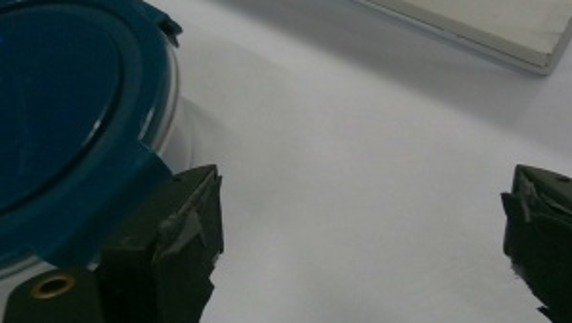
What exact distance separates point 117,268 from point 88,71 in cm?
13.3

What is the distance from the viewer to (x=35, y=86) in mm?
181

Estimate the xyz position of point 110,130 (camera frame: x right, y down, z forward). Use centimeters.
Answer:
(-6.5, -1.1, 16.2)

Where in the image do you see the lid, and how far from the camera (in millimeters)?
(20, 119), 174 millimeters

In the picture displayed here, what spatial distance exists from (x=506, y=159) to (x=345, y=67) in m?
0.10

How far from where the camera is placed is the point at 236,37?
27.3 centimetres

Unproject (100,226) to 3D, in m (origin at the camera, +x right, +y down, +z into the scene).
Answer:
(-0.060, 0.021, 0.141)

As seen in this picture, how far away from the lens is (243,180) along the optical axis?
0.22 metres

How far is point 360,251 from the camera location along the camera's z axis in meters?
0.19

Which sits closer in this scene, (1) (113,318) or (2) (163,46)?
(1) (113,318)

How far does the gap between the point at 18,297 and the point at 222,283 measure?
0.13 meters

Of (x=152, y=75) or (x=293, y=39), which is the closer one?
(x=152, y=75)

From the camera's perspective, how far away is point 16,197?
15.4 cm

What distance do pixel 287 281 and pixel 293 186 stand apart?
0.05 metres

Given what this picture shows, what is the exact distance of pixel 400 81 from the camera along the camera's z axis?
0.754ft

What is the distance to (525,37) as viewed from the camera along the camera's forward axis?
0.697 ft

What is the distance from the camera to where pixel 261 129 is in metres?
0.23
